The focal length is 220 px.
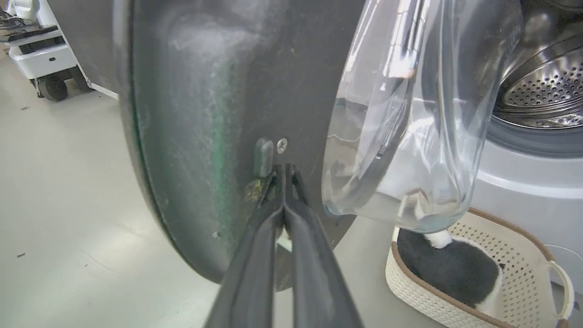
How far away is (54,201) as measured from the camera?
0.759m

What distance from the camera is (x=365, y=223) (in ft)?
2.152

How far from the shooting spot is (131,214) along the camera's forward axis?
29.01 inches

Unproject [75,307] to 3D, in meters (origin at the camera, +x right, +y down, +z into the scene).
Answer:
(-0.534, 0.373, 0.523)

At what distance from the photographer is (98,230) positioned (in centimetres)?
69.3

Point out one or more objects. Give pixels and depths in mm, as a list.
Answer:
- white front-loading washing machine (514,182): 431 mm
- black-and-white plush toy (450,269): 441 mm

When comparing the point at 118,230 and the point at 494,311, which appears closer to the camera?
the point at 494,311

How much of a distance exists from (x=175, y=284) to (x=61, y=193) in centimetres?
61.1

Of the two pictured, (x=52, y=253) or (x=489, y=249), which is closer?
(x=489, y=249)

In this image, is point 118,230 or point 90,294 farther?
point 118,230

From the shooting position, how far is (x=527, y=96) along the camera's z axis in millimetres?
588

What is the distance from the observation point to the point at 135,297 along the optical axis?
1.782ft

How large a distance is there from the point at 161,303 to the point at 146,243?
0.654 feet

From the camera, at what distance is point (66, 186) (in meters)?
0.796

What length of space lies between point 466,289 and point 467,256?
65 mm

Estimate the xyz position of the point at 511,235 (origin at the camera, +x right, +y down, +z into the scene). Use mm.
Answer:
(491, 168, 462)

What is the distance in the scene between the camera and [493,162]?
440 mm

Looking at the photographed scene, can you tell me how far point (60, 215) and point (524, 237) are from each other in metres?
1.329
